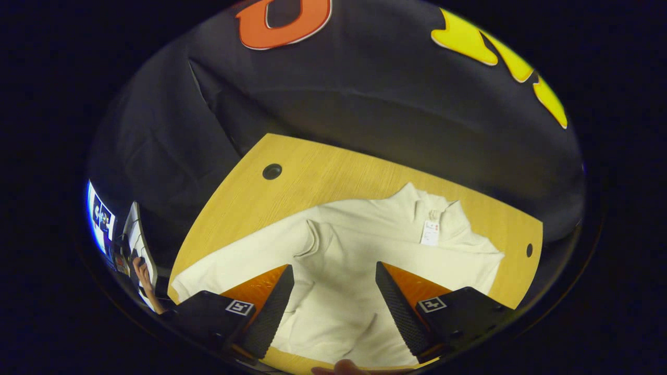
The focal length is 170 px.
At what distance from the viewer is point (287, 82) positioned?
296 millimetres

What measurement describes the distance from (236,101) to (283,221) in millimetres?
459

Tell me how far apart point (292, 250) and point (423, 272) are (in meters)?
0.26

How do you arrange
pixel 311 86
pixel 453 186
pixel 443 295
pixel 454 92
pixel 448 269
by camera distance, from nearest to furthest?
1. pixel 443 295
2. pixel 454 92
3. pixel 448 269
4. pixel 311 86
5. pixel 453 186

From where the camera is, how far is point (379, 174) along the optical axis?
1.335ft

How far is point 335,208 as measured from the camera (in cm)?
36.9

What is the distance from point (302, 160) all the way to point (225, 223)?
28.8 centimetres

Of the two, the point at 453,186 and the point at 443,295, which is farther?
the point at 453,186

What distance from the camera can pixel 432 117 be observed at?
26.1 centimetres

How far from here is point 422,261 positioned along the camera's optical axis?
25.2 cm

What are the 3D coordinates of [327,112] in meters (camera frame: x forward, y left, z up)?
(0.352, 0.015, 0.212)

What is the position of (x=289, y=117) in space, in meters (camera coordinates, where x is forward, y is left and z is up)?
(0.411, 0.123, 0.234)

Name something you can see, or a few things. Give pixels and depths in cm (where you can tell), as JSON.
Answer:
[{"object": "wooden table", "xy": [312, 177], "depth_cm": 41.9}, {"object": "lit screen", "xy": [99, 218]}, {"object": "cream long-sleeved garment", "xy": [359, 250], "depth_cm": 30.3}]

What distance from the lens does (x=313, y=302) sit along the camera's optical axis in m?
0.24

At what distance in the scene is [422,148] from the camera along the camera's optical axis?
344 mm

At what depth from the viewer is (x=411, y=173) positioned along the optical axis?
1.285 ft

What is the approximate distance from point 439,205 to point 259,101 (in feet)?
1.82

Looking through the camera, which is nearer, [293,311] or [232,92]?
[293,311]
